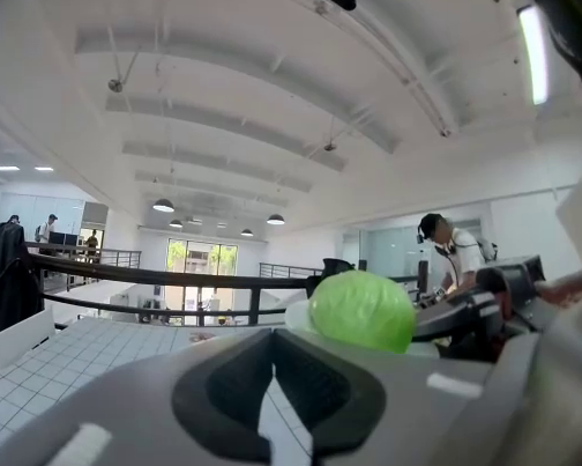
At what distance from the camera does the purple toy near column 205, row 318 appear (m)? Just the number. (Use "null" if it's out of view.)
null
Looking at this photo, is the point at column 224, row 213 or the mezzanine railing near column 161, row 279 farther from where the picture was taken? (Use "null" if it's out of view.)
point at column 224, row 213
